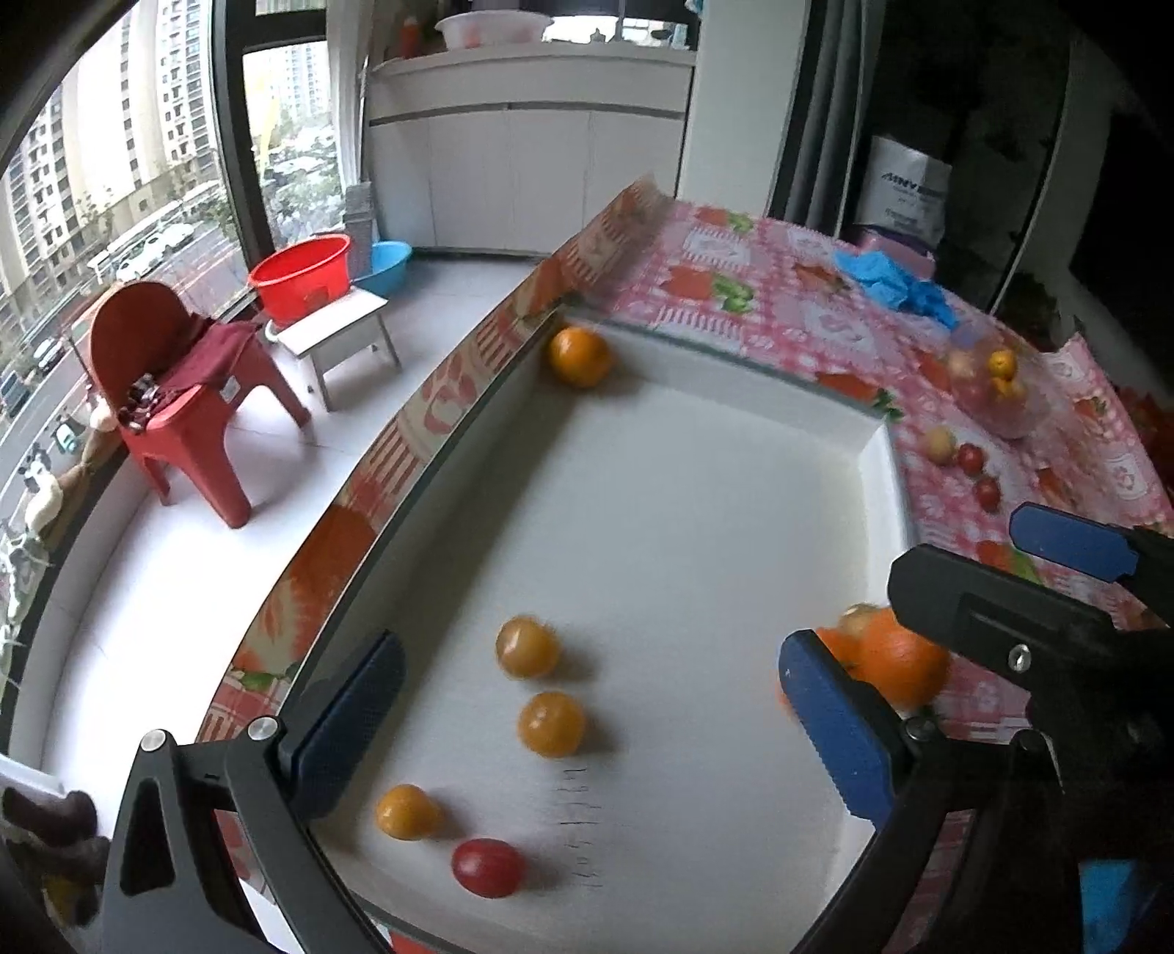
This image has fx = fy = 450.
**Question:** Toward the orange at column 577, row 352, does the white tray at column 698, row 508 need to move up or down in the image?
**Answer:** up

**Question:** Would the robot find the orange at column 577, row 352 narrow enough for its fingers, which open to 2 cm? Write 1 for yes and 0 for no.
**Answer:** 0

